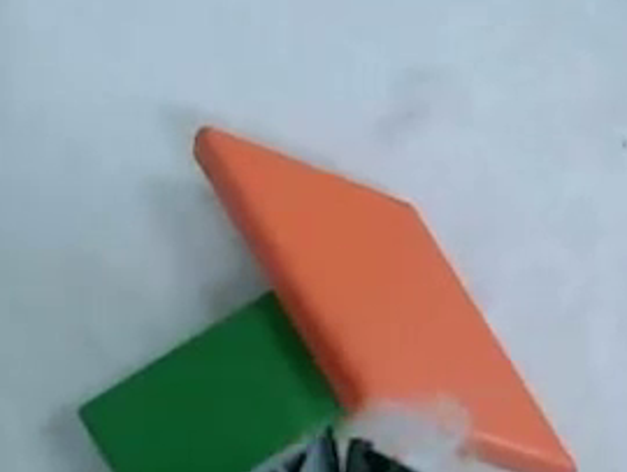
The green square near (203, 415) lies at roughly 15.1 cm from the camera.
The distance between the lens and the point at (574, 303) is 16.2 cm.
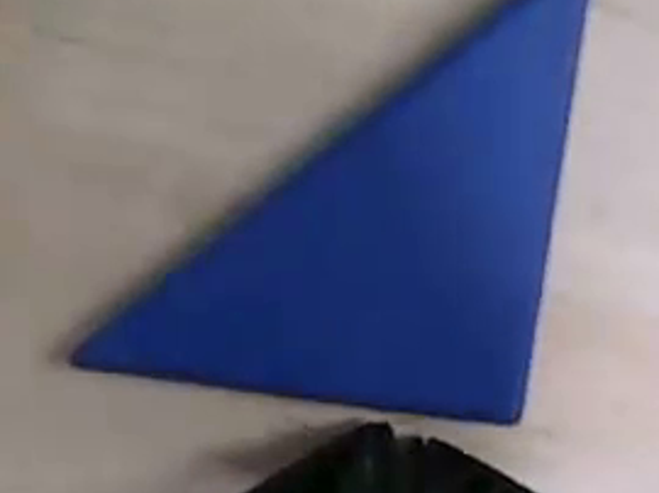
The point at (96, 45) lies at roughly 11.2 cm from the camera.
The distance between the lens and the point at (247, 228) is 11.2 cm.
